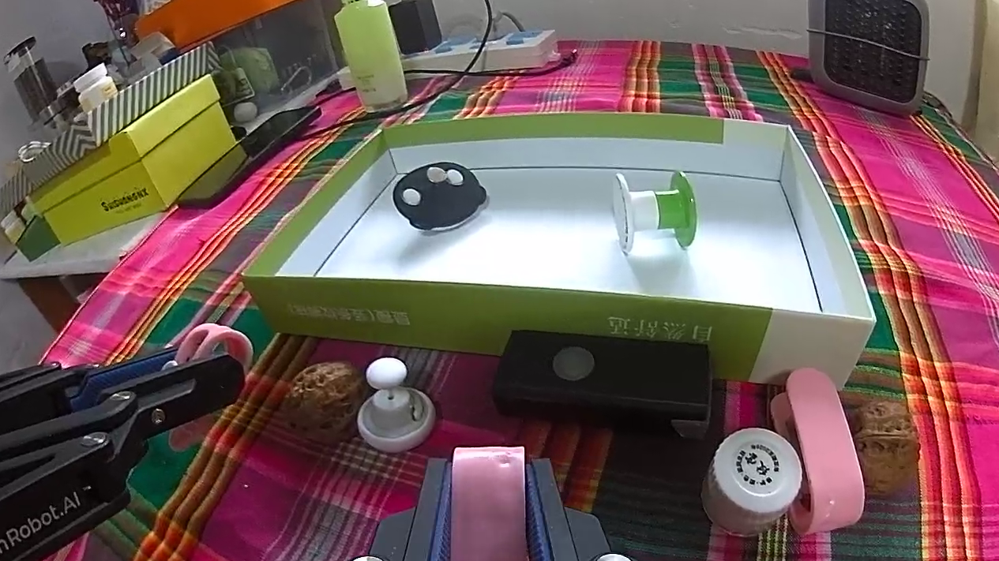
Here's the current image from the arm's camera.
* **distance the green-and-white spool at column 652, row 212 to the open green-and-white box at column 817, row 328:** 8.8 cm
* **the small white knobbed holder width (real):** 2.4 cm
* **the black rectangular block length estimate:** 6.5 cm
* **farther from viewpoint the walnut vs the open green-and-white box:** the walnut
